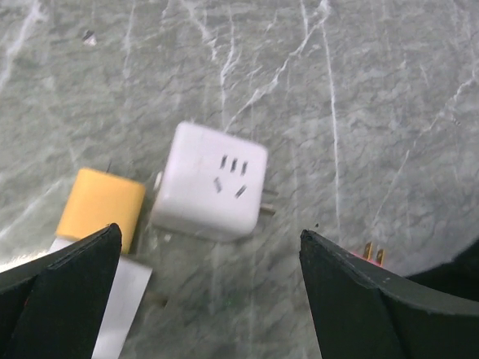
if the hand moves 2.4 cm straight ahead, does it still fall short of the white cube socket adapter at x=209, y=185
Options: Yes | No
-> Yes
